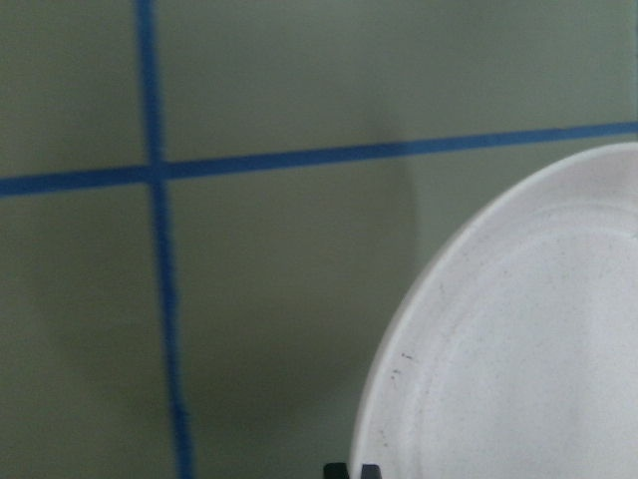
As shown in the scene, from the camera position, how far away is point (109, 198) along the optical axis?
251 mm

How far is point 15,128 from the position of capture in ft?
0.77

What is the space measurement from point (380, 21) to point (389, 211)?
0.398 feet

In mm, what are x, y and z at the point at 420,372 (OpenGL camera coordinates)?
(37, -48, -170)

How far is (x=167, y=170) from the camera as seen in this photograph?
10.24 inches

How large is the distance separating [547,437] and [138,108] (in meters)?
0.25

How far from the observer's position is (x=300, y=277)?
11.40 inches

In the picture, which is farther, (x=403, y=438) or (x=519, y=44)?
(x=519, y=44)

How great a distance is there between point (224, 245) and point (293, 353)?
0.08 m

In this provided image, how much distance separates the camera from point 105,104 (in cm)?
24.8

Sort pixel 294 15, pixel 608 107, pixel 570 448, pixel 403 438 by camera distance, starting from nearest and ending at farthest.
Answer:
pixel 403 438 → pixel 570 448 → pixel 294 15 → pixel 608 107

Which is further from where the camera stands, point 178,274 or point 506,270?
point 178,274

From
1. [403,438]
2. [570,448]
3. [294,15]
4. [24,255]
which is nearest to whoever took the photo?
[403,438]

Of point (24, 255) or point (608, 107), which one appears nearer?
point (24, 255)

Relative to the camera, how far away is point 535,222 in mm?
184

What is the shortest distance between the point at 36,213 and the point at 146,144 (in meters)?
0.07

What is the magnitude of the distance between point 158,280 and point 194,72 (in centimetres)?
11.9

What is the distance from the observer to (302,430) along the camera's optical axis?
0.30 metres

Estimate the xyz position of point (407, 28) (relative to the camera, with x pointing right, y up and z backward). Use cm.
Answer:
(5.7, 14.0, -30.3)

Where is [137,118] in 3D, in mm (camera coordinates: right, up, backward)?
(-100, 68, -253)

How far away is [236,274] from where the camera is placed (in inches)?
10.87

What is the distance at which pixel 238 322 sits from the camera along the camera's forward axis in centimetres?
27.8

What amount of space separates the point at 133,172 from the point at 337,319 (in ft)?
0.50
